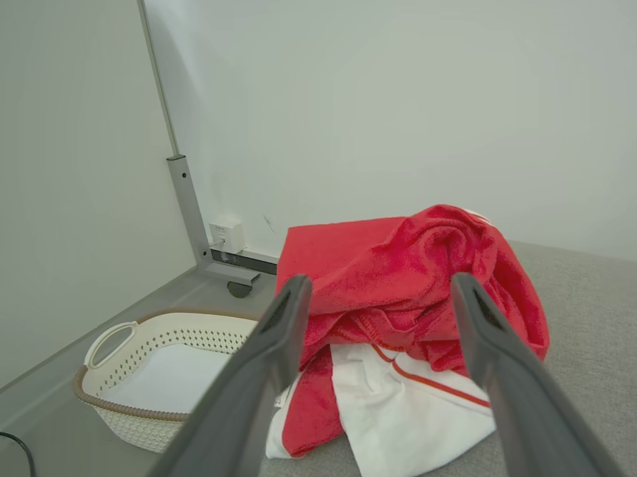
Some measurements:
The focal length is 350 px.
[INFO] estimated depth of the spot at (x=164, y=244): 94 cm.
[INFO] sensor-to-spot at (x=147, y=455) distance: 60 cm.
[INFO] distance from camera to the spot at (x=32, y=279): 70 cm.
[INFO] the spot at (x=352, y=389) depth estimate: 21 cm.
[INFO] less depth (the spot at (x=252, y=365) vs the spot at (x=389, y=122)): The spot at (x=252, y=365).
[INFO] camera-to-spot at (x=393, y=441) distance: 19 cm.
